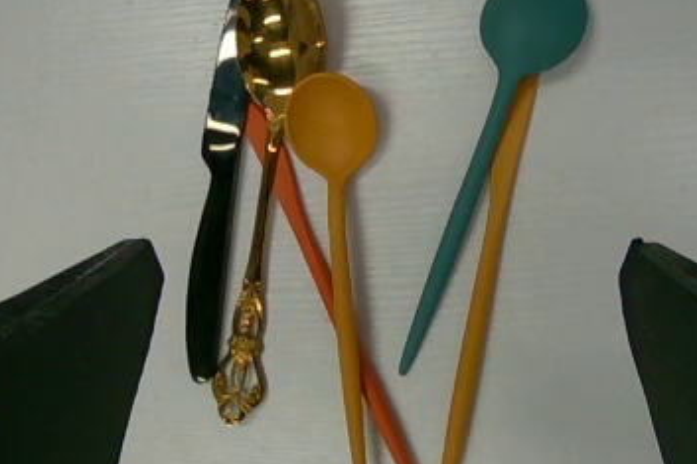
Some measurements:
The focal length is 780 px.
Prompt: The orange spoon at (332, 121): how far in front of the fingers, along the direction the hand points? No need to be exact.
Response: 14 centimetres ahead.

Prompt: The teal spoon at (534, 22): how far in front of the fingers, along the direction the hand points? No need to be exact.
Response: 16 centimetres ahead.

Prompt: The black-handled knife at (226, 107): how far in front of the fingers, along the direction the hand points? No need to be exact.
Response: 16 centimetres ahead.

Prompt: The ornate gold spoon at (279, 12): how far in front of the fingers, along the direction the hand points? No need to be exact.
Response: 17 centimetres ahead.

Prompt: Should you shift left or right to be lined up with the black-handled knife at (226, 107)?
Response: The black-handled knife at (226, 107)? left.

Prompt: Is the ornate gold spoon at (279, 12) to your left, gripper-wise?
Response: yes

